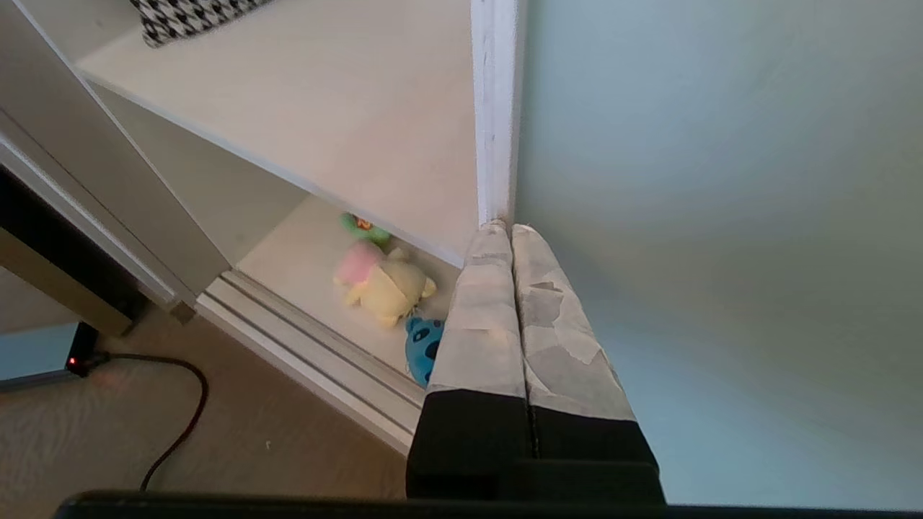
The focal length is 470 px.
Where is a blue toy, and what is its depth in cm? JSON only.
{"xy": [424, 329], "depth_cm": 77.7}
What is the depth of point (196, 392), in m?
0.90
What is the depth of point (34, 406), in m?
0.89
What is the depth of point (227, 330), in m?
0.93
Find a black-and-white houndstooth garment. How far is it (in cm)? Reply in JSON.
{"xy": [161, 29], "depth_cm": 61.2}
